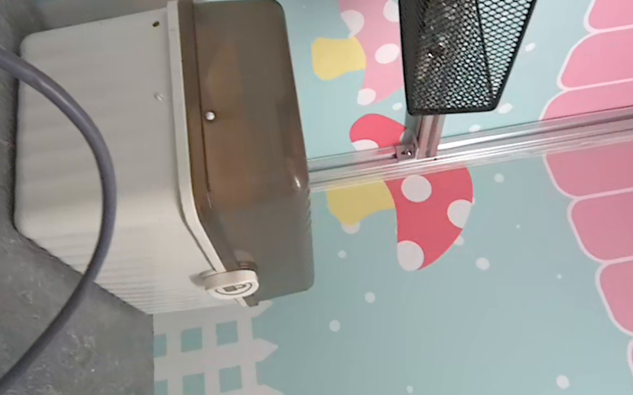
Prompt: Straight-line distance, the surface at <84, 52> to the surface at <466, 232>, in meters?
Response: Close to 0.576 m.

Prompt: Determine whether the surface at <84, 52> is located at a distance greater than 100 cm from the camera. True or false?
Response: False

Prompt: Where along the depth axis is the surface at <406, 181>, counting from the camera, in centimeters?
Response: Its depth is about 85.8 cm.

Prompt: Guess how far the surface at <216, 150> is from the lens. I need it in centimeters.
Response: Approximately 40.0 cm.

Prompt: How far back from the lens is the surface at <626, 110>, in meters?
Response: It's 0.881 m away.

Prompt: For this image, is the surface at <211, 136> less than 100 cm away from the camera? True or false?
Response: True

